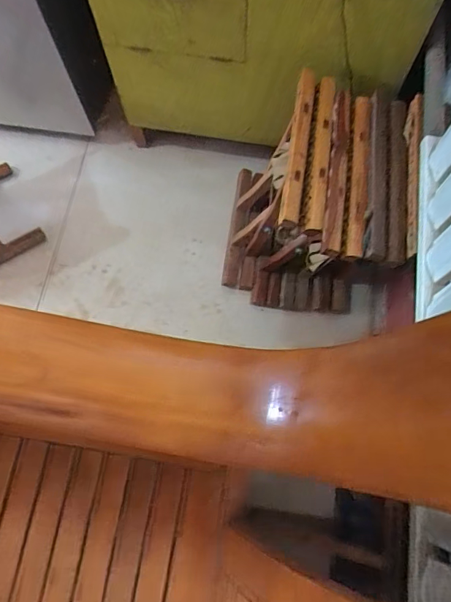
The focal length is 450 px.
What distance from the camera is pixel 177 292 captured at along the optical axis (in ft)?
3.757

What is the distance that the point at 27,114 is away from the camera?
1.238 m

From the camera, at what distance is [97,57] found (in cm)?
94.6

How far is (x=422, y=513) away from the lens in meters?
0.562

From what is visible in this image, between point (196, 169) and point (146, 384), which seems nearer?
point (146, 384)

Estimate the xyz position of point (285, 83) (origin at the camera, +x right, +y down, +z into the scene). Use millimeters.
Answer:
(133, -486, 997)

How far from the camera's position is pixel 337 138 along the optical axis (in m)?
0.821

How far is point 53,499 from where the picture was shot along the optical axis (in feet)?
2.177

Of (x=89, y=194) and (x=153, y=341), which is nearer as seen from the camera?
(x=153, y=341)

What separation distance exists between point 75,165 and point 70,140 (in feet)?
0.250

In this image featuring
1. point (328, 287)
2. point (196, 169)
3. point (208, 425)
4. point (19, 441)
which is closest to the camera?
point (208, 425)

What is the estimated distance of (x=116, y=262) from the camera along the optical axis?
117.3 cm

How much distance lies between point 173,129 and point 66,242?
0.409 meters

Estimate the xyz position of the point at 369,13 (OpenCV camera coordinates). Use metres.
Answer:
(0.259, -0.516, 0.802)

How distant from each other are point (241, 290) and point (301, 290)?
0.155m

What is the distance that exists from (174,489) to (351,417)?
404mm

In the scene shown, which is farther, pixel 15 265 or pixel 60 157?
pixel 60 157

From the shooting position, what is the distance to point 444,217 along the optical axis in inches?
26.39

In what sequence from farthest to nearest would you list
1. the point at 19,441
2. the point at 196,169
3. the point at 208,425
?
the point at 196,169 → the point at 19,441 → the point at 208,425

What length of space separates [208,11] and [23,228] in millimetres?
717

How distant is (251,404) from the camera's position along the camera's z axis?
1.466ft

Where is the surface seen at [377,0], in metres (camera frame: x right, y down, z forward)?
(0.263, -0.521, 0.775)

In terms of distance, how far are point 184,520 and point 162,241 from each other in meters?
0.728
